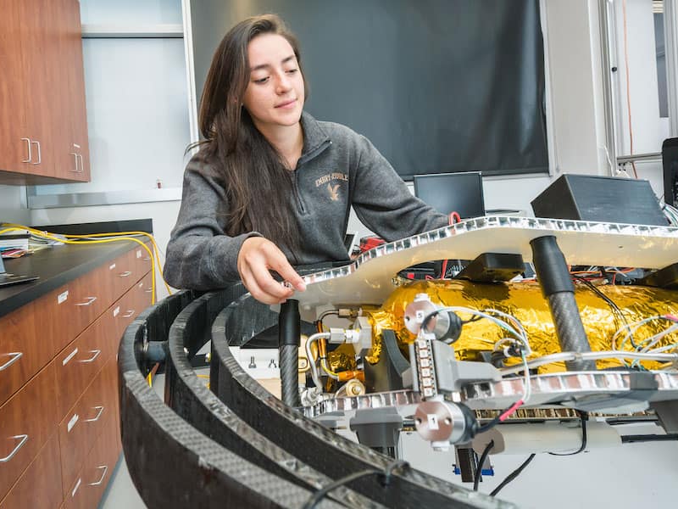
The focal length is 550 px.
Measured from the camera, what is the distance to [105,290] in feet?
7.17

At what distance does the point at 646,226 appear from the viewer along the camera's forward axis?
500mm

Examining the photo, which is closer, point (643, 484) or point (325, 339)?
point (325, 339)

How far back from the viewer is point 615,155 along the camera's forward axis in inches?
135

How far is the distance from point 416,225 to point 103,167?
285 cm

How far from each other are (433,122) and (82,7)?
236 cm

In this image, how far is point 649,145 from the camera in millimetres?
3445

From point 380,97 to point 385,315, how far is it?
3.22 m

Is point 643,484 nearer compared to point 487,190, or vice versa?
point 643,484

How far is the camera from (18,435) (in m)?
1.25

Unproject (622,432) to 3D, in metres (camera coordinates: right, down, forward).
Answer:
(1.11, 0.70, 2.24)

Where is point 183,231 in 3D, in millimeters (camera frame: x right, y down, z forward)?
(-247, -37, 866)

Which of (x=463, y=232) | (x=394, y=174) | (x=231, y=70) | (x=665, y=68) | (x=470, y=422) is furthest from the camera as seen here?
(x=665, y=68)

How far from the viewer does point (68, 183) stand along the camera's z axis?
3.29 m

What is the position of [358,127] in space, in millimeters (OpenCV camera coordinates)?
(127, -825, 3612)

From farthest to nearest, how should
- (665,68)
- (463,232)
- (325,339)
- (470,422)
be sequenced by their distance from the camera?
(665,68)
(325,339)
(463,232)
(470,422)

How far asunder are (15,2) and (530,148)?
3124 millimetres

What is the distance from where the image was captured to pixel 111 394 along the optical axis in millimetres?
2249

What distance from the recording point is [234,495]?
0.24 m

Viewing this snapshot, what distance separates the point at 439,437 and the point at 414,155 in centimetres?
348

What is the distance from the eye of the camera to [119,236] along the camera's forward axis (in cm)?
319

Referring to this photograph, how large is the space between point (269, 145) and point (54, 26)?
7.51 ft

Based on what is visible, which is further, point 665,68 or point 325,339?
point 665,68
